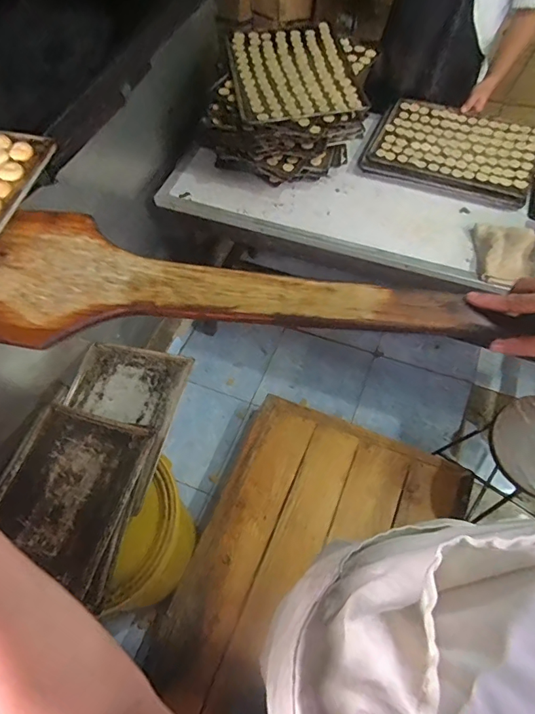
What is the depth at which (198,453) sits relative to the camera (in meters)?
1.766

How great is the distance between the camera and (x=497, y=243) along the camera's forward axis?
1235mm

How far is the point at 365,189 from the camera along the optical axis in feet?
4.588

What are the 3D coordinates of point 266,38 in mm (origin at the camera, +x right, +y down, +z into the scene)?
(-8, -981, 1418)

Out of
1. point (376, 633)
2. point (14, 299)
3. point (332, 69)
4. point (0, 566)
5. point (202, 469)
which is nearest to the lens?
point (376, 633)

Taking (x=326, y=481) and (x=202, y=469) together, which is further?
(x=202, y=469)

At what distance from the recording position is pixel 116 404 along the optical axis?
128.1 centimetres

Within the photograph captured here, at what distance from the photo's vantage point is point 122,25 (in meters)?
1.357

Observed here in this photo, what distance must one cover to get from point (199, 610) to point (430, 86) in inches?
76.09

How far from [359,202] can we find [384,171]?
15.5cm

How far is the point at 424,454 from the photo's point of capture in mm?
1589

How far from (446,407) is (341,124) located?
3.759 feet

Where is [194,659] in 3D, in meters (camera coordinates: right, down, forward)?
(-0.216, 0.891, 1.290)

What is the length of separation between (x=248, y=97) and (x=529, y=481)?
1272 mm

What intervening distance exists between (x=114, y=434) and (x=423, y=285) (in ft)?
3.082

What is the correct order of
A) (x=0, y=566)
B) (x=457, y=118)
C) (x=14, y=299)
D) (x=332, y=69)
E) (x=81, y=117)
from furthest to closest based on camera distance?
(x=457, y=118)
(x=332, y=69)
(x=81, y=117)
(x=14, y=299)
(x=0, y=566)

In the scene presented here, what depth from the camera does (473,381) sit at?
1.880m

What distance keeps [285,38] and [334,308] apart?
4.175ft

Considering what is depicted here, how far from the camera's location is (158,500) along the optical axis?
114.7 cm

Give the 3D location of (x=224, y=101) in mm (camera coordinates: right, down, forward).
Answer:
(-122, -708, 1270)

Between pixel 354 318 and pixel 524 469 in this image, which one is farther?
pixel 524 469

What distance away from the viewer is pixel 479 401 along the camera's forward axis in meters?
1.868
